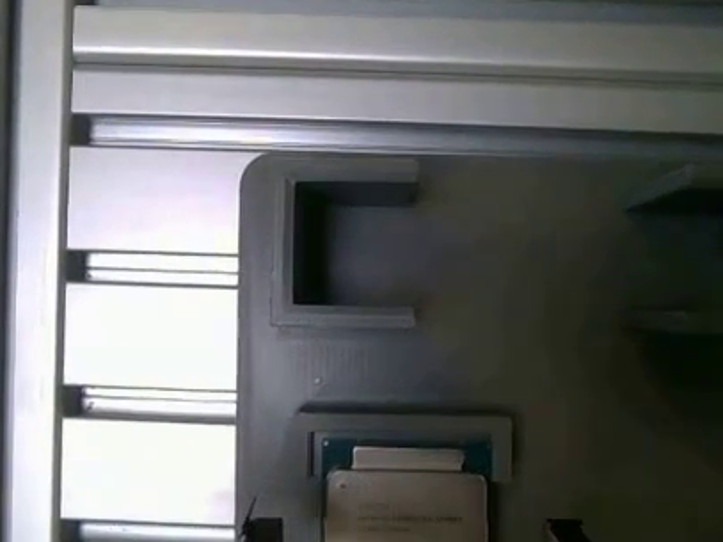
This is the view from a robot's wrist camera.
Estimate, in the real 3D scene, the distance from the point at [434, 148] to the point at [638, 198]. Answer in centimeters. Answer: Approximately 5.8 cm.
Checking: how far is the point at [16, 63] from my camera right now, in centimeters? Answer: Approximately 20.9 cm.
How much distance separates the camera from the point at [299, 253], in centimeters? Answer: Approximately 17.1 cm.
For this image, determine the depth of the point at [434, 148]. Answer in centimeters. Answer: Approximately 20.6 cm.
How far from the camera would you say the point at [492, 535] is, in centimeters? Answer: Approximately 19.3 cm.
